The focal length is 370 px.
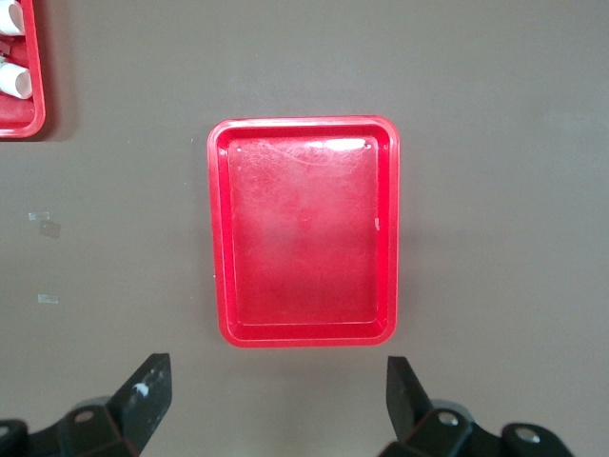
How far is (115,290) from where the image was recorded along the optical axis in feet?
1.883

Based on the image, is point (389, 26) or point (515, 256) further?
point (515, 256)

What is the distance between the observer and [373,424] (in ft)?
1.994

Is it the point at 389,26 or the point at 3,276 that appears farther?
the point at 3,276

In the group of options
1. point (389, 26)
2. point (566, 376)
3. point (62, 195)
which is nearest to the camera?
point (389, 26)

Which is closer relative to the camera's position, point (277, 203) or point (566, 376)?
point (277, 203)

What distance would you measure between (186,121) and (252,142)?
0.328ft

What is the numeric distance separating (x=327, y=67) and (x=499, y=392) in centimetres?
57.7

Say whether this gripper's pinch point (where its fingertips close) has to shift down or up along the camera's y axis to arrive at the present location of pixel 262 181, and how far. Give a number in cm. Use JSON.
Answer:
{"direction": "up", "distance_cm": 13.1}

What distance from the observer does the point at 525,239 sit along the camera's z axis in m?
0.555

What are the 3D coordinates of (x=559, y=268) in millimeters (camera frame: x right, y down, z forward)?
(388, 60, 561)

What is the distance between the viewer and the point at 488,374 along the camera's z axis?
1.938 ft

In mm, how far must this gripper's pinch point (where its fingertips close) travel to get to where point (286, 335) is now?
409

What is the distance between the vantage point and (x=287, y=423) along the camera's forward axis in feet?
1.997

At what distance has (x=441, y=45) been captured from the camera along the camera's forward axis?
0.512 metres

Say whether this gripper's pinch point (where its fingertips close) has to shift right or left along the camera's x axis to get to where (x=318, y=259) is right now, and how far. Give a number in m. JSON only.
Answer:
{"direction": "right", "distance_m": 0.028}

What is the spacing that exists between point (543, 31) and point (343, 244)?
1.335ft

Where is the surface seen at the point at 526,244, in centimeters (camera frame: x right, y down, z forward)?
(33.4, 2.2, 55.6)

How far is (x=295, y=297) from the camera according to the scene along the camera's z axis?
0.571 meters

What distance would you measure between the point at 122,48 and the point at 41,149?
0.192 meters

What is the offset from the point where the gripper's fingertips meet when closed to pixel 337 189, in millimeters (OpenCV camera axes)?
(56, -119, 381)

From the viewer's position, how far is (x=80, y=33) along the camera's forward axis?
1.686 feet

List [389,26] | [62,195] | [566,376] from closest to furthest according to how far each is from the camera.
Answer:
1. [389,26]
2. [62,195]
3. [566,376]

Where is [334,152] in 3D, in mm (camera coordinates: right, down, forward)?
(40, -112, 536)

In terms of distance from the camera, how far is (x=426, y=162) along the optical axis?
538 millimetres

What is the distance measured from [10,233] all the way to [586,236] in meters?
0.879

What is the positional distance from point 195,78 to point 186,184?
0.151 metres
